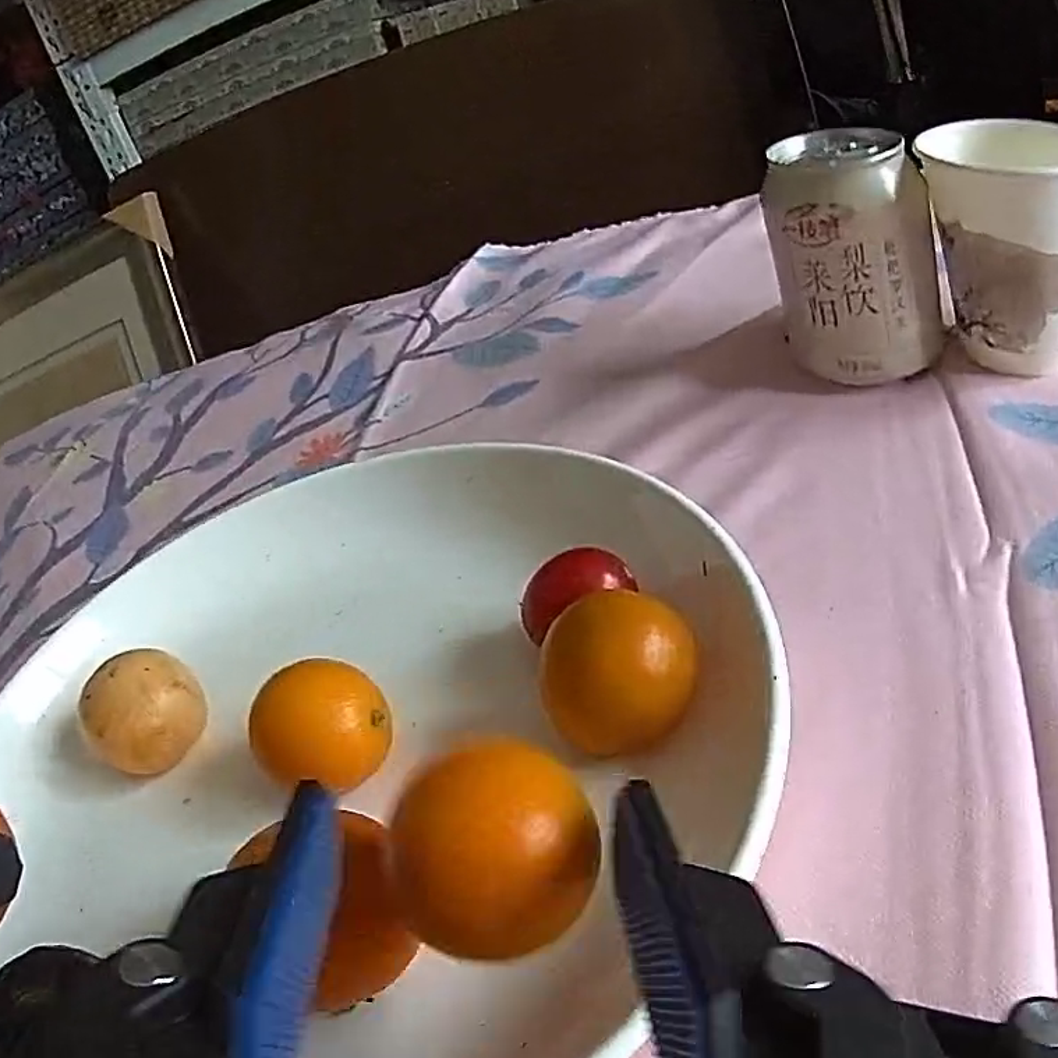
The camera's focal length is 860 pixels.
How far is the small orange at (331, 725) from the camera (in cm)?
22.1
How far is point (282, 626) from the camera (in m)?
0.291
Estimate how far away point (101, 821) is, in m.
0.248
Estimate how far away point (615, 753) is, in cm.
19.8
